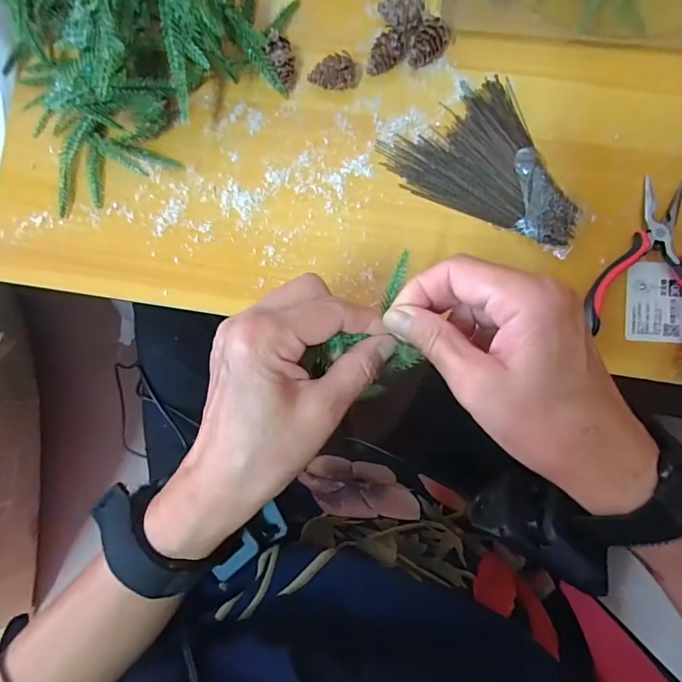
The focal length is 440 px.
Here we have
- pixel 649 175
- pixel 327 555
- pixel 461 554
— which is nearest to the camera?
pixel 327 555

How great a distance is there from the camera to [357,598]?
0.234 meters

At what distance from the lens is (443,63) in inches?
13.44

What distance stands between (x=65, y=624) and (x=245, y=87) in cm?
37.2

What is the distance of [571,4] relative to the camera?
322 millimetres

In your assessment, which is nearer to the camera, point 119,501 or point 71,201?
point 119,501

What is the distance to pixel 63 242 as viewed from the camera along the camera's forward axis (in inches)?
13.93

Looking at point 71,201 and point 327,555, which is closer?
point 327,555

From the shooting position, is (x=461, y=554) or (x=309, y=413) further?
(x=461, y=554)

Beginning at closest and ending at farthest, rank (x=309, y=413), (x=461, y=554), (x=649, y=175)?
(x=309, y=413) → (x=461, y=554) → (x=649, y=175)

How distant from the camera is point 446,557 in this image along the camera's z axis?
275 millimetres

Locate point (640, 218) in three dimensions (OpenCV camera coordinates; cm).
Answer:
(22.2, -9.1, 32.6)

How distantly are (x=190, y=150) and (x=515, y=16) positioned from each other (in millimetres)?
269

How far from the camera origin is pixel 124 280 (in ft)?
1.148

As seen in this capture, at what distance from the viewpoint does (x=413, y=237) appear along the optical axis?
340 mm

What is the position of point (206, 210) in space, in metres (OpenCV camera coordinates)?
(-0.107, -0.103, 0.349)

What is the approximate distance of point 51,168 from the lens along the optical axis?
0.362 metres

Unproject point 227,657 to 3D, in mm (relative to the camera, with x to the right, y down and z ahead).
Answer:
(-54, 151, 210)

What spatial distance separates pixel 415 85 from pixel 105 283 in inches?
11.41

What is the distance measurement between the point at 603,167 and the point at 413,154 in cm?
14.3

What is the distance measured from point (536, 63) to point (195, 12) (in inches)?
10.03

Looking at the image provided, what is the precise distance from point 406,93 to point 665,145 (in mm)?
198

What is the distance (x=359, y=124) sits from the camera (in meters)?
0.344
